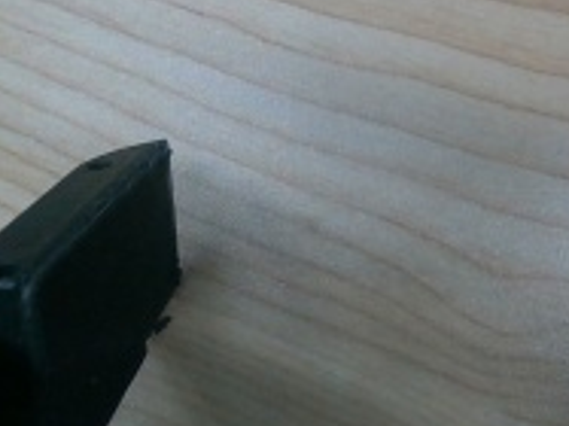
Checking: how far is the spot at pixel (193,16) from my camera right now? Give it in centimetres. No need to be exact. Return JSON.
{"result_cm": 13}
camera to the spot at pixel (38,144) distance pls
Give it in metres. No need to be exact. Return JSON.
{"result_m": 0.12}
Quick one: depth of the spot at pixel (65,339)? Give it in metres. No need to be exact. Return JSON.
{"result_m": 0.07}
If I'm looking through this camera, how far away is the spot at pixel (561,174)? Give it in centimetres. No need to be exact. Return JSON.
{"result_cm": 11}
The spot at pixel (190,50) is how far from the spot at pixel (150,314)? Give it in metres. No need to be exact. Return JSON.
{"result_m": 0.06}
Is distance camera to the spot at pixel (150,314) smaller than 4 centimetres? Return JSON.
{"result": false}
